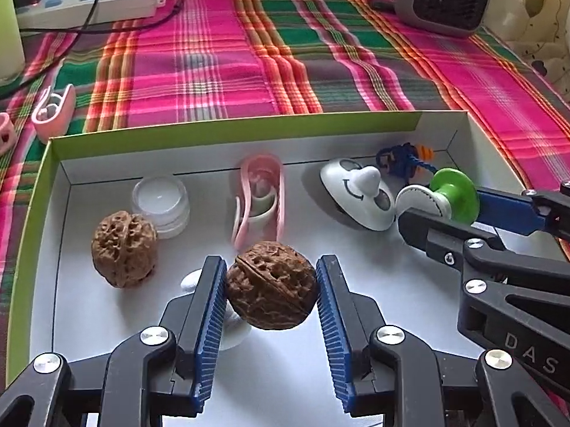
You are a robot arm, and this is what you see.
The estimated width of the walnut @ (271, 288) is 28 millimeters.
The walnut @ (271, 288) and the pink clip @ (53, 113) are 192 millimeters apart.
